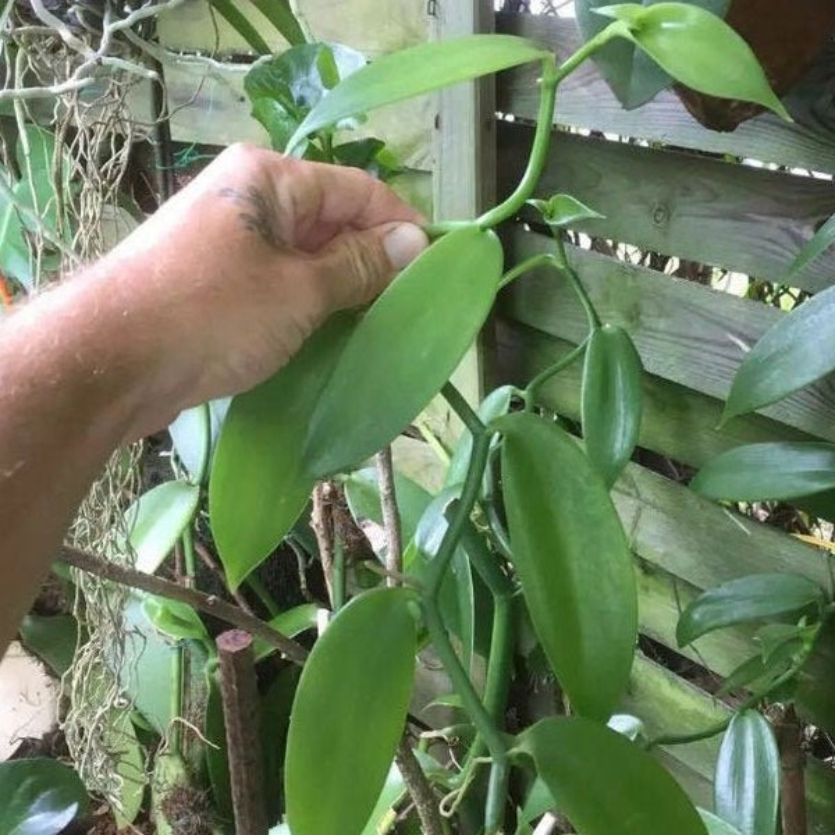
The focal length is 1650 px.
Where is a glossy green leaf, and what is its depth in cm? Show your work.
Location: (571, 560)
Edge pixels: (526, 412), (607, 718)
Apparent size = √((607 - 526)² + (718 - 412)²) = 317 px
Real size ≈ 17.5 cm
Distance = focal length × real size / apparent size = 1650 × 17.5 / 317 = 91.1 cm
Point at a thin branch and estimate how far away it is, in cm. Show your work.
Location: (188, 599)
Edge pixels: (63, 549), (305, 649)
Apparent size = √((305 - 63)² + (649 - 549)²) = 262 px
Real size ≈ 17.0 cm
Distance = focal length × real size / apparent size = 1650 × 17.0 / 262 = 107.1 cm
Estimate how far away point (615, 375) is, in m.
1.162
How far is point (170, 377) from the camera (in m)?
0.901
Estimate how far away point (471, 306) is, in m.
0.859
